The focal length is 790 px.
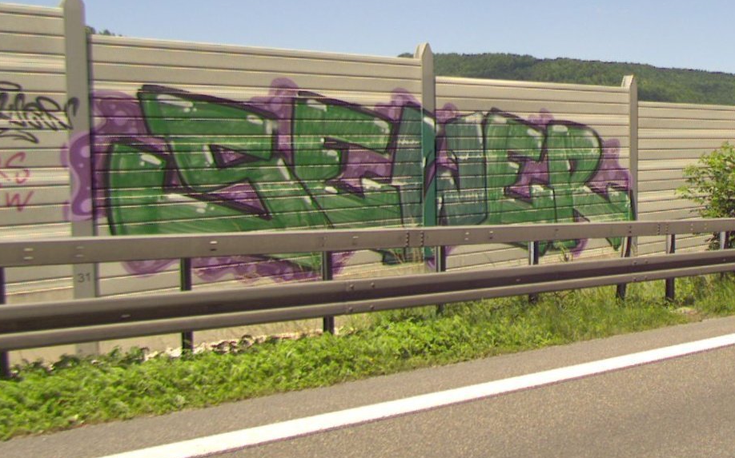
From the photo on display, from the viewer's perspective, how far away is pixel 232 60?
28.5ft

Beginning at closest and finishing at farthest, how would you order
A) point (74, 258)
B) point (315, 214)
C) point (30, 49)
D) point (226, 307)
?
1. point (74, 258)
2. point (226, 307)
3. point (30, 49)
4. point (315, 214)

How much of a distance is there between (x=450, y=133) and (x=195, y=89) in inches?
129

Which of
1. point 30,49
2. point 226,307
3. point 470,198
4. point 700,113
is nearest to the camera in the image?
point 226,307

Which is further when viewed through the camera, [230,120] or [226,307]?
[230,120]

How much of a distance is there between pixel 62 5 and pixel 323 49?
266 centimetres

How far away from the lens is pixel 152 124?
834 cm

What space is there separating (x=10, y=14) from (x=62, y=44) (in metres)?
0.45

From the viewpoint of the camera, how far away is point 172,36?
8254 millimetres

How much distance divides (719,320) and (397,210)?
13.5 ft

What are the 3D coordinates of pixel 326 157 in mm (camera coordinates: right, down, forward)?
(-447, -800, 9343)

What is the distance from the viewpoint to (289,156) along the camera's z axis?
909 cm

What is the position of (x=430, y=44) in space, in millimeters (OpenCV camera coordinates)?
(795, -2231, 9908)

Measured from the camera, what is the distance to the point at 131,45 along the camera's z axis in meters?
8.17

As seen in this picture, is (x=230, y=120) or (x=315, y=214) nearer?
(x=230, y=120)

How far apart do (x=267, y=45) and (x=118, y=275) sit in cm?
276

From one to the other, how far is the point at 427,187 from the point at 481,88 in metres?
1.52

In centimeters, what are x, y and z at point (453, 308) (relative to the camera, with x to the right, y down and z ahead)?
(92, 81, 835)

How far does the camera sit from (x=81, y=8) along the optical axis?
310 inches

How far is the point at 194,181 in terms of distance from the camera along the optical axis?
28.2ft

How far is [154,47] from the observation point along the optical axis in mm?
8268

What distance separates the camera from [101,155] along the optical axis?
26.7ft

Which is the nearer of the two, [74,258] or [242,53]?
[74,258]
